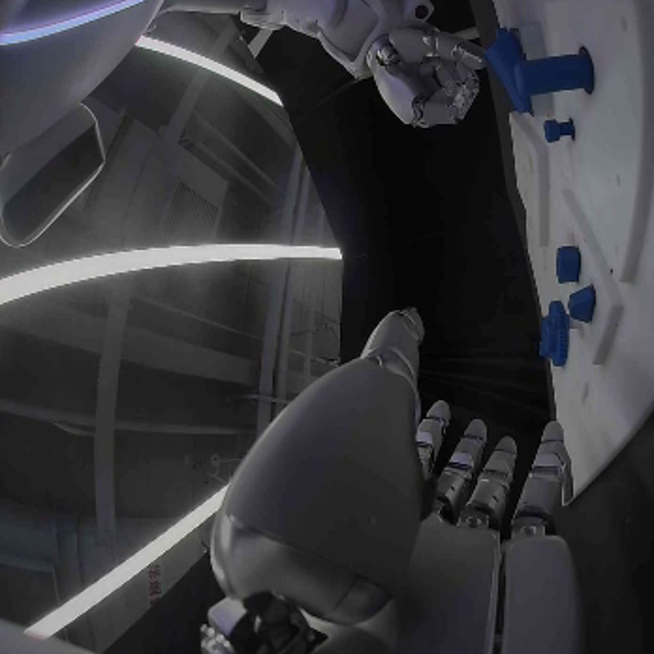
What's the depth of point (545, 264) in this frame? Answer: Roughly 0.20 m.
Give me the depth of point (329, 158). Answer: Roughly 1.41 m.
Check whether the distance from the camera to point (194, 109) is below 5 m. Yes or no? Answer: Yes.
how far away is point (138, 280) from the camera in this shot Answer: The depth is 1.71 m.
